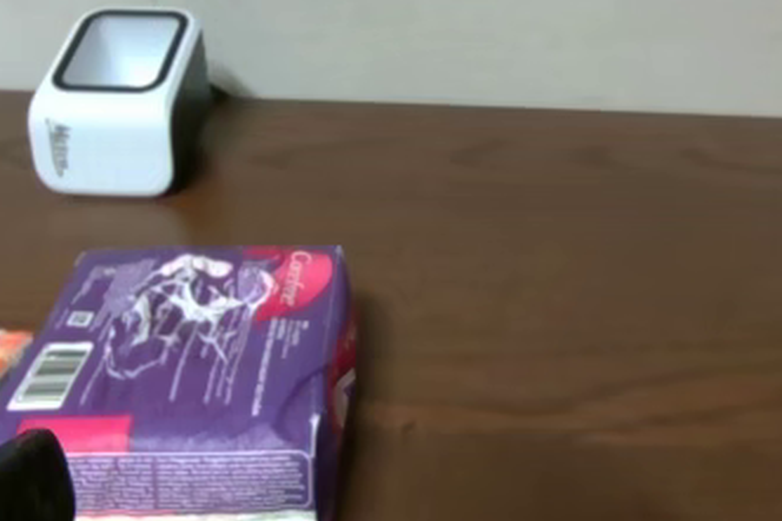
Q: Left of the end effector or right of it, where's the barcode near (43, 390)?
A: Left.
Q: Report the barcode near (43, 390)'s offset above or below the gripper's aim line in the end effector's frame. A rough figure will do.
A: Down by 9 cm.
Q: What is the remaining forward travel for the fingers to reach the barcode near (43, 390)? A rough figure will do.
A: About 14 cm.
